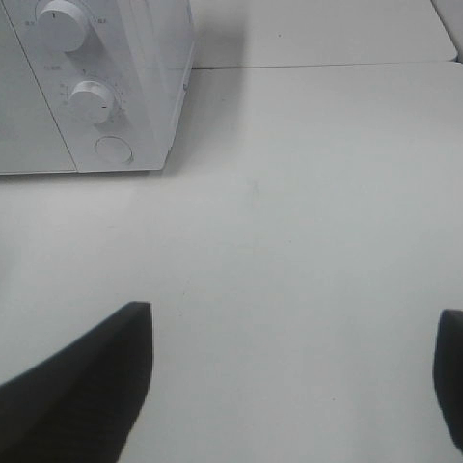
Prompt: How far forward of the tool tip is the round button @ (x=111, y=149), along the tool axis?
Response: 39.3 centimetres.

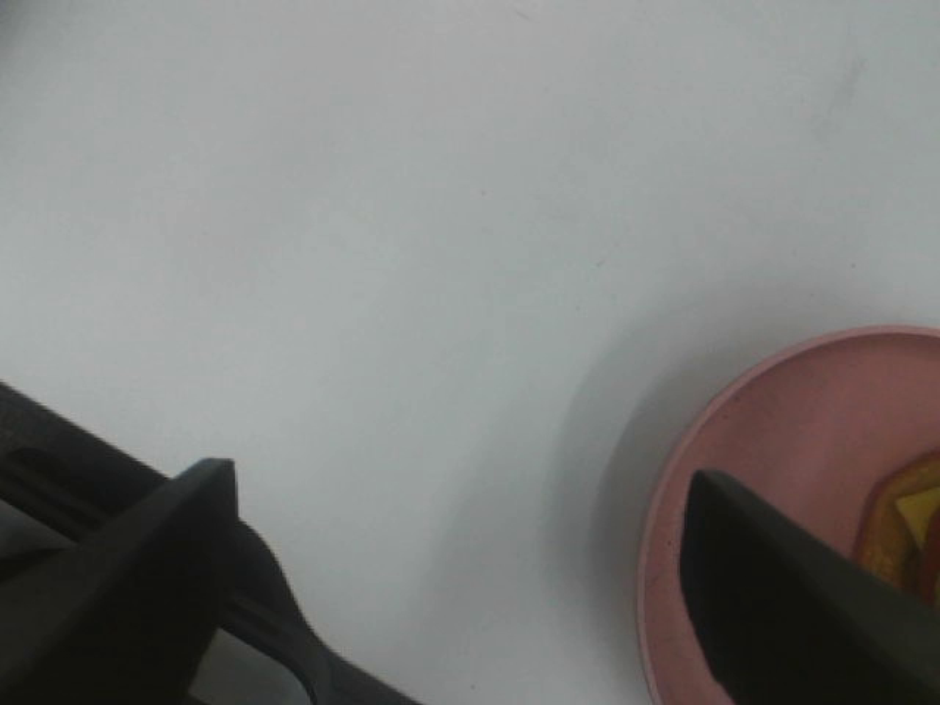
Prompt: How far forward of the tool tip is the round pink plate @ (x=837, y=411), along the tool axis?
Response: 16.6 centimetres.

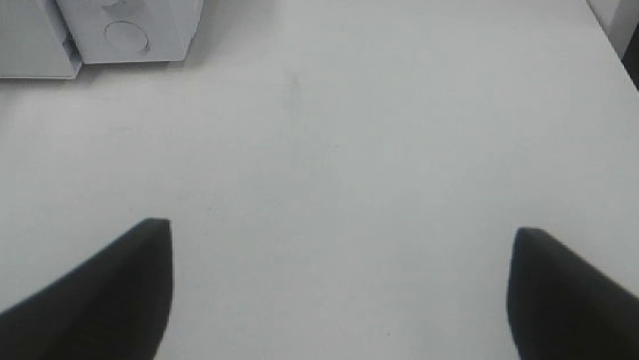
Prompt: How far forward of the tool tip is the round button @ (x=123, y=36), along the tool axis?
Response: 39.3 centimetres.

